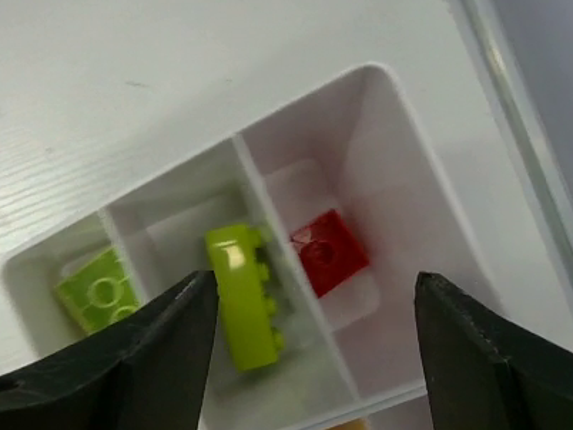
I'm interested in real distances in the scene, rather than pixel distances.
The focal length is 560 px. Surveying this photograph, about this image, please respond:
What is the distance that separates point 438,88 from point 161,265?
0.173 meters

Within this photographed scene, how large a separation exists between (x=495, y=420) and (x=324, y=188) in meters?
0.207

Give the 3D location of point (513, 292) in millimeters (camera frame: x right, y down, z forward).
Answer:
(122, 42, 297)

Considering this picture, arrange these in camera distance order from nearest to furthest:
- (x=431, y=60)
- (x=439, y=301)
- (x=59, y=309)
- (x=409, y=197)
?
(x=439, y=301) → (x=409, y=197) → (x=59, y=309) → (x=431, y=60)

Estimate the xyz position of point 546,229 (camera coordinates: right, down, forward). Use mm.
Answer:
(149, 9, 314)

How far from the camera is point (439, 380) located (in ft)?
0.378

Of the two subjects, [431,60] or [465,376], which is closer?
[465,376]

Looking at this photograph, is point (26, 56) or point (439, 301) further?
point (26, 56)

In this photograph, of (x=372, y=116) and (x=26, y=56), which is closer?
(x=372, y=116)

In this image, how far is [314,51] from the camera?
29.7cm

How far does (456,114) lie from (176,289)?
0.219 m

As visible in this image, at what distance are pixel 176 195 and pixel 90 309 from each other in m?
0.068

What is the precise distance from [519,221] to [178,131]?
0.188 metres

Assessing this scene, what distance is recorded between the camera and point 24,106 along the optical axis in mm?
281

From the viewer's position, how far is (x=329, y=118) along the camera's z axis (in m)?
0.196

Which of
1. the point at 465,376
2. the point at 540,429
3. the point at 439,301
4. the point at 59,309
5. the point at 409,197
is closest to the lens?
the point at 540,429

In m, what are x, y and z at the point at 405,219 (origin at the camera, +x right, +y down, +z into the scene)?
(0.043, 0.002, 0.199)

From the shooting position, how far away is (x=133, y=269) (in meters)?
0.193

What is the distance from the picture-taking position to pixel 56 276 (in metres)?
0.251

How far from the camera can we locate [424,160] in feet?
0.535

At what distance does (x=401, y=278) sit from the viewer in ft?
0.771

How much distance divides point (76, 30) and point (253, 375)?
19.2 cm

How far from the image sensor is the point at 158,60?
0.289m
